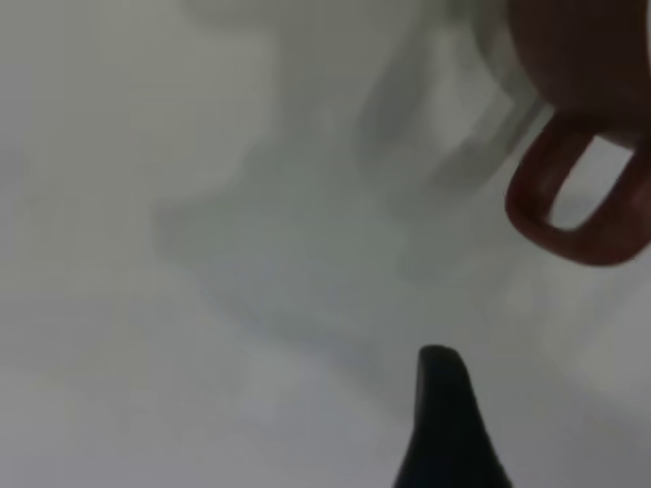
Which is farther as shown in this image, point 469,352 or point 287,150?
point 469,352

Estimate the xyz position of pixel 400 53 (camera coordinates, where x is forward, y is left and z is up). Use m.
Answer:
(0.216, -0.023, 0.069)

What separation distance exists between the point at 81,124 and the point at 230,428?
0.14 meters

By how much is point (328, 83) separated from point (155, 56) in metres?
0.06

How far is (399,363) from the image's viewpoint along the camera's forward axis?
26.5cm

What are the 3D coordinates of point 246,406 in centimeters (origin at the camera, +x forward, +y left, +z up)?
(27.5, 3.8, -6.8)

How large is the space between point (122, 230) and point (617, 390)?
0.22m

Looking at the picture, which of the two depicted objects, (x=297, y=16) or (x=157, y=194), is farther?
(x=157, y=194)

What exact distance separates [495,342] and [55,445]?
7.93 inches

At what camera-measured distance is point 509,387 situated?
268 mm

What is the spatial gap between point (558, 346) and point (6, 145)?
0.23 m

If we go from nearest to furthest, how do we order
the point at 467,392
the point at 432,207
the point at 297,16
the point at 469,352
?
the point at 467,392, the point at 297,16, the point at 432,207, the point at 469,352

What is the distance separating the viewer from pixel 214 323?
0.26 meters

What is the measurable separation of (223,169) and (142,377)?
0.10 m

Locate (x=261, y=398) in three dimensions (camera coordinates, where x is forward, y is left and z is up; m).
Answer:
(0.273, 0.031, -0.064)

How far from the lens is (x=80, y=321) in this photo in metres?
0.26

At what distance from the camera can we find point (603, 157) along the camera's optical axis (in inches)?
9.00

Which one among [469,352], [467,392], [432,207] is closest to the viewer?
[467,392]

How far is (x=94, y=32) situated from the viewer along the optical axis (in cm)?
21.6

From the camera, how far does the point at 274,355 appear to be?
0.26 m

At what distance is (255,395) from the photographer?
0.27 m

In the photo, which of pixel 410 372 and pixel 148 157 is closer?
pixel 148 157

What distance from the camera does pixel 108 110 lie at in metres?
0.23
